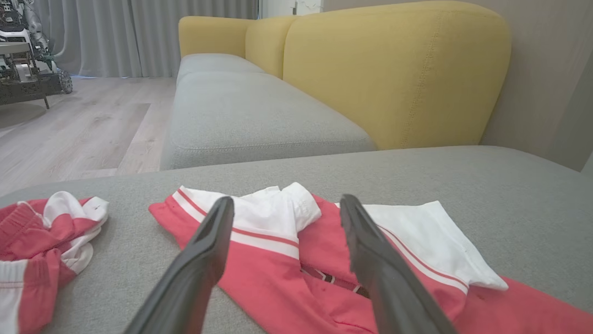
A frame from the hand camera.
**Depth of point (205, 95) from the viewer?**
36 in

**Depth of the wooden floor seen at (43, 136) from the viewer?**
55 in

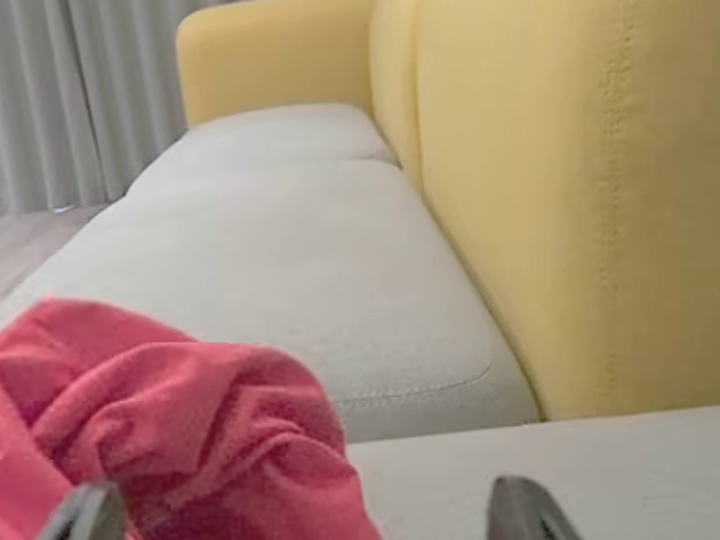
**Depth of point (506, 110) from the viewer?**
31 in

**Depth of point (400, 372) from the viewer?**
28 in

